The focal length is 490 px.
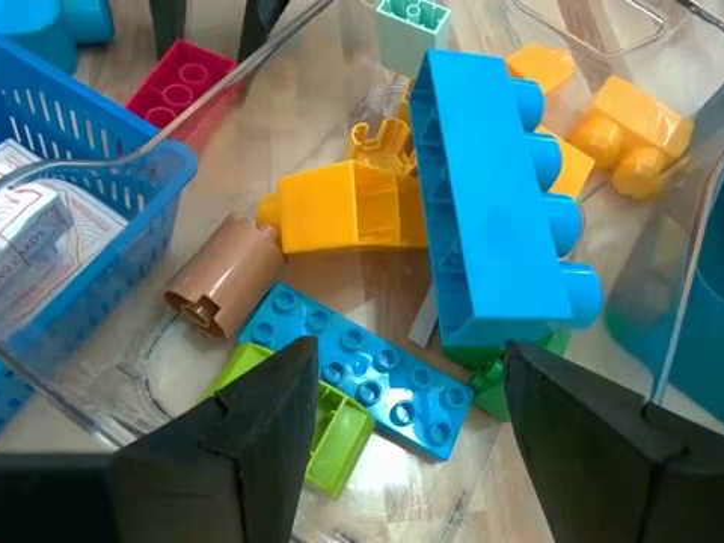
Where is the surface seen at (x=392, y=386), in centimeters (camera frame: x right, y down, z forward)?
(1.3, 4.7, 20.0)

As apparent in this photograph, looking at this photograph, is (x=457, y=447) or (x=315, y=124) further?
(x=315, y=124)

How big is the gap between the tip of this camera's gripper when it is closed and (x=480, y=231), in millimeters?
84

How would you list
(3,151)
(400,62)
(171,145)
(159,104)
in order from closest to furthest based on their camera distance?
1. (171,145)
2. (3,151)
3. (159,104)
4. (400,62)

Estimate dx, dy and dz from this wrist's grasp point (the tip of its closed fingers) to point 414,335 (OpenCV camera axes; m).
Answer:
(0.012, 0.010, 0.116)

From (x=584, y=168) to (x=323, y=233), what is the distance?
146 millimetres

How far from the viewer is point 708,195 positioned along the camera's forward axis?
0.703 ft

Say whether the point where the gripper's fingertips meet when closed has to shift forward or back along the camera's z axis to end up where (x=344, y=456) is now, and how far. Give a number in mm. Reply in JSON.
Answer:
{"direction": "forward", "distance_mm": 66}

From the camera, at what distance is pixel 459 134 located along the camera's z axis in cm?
19.8

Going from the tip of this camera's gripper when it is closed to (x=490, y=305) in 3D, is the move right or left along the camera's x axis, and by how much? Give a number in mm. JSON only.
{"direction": "right", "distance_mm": 32}

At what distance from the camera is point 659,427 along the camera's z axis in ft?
0.21

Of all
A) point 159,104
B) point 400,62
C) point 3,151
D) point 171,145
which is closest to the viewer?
point 171,145

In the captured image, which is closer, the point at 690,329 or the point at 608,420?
the point at 608,420

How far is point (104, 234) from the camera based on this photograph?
0.634ft

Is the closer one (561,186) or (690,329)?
(690,329)

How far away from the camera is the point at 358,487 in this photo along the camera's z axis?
19.2 centimetres

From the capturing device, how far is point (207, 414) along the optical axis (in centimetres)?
6.8

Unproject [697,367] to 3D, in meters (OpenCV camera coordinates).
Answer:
(0.155, 0.044, 0.222)

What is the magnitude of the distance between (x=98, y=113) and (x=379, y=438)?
165 mm

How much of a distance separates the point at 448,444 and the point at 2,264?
0.552ft

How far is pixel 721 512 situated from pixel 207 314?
16.9 centimetres

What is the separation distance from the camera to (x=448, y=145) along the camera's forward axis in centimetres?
19.4

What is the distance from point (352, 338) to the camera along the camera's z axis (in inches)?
8.09

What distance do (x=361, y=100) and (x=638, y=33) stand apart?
0.854 feet

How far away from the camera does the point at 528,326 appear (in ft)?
0.57

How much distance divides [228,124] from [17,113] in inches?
3.61

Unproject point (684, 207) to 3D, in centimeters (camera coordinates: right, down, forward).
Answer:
(16.2, -3.2, 24.3)
